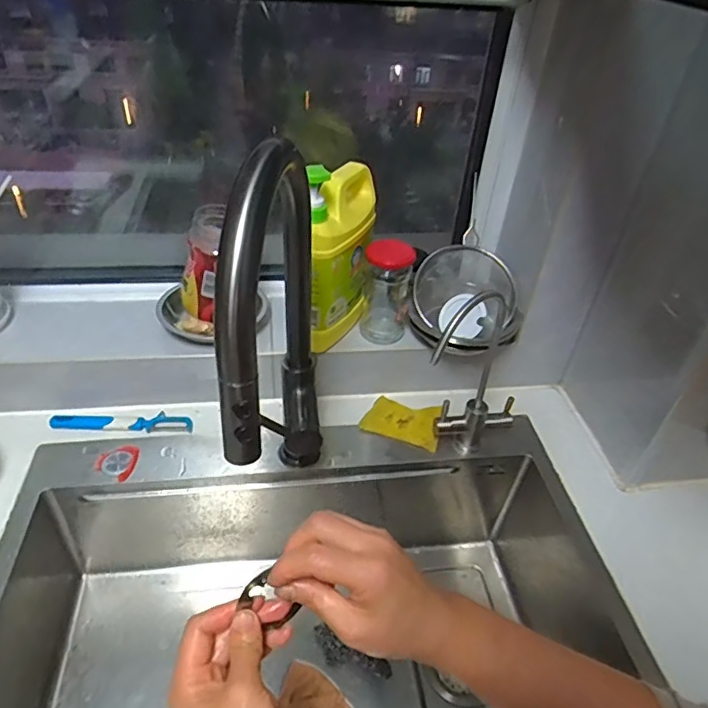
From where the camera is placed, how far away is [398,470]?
738 millimetres

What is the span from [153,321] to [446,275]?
1.395 ft

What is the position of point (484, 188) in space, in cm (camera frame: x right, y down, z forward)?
(19.1, -24.3, 80.0)

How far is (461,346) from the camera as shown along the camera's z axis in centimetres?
72.3

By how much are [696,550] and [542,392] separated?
0.938 ft

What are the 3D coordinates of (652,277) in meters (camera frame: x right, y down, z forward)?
(0.469, -0.121, 0.854)

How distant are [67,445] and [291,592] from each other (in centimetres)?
48.4

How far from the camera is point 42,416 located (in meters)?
0.736

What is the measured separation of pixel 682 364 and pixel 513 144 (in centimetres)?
40.8

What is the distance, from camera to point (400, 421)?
2.511 feet

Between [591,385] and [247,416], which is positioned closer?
[247,416]

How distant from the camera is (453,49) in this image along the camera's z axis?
74.3 cm

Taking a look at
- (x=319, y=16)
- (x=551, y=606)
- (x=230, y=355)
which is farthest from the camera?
(x=319, y=16)

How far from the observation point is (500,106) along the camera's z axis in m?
0.733

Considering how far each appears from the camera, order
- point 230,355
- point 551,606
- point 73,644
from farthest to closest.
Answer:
point 551,606 > point 73,644 > point 230,355

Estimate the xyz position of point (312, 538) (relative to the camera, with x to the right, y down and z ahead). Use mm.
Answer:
(-28, 123, 363)

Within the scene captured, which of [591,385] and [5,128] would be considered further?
[5,128]

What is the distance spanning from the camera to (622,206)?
29.82 inches

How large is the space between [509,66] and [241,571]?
78.4 cm

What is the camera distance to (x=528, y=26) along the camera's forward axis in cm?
66.2

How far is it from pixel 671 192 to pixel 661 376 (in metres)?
0.283

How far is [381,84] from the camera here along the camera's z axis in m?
0.902

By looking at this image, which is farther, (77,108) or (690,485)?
(77,108)
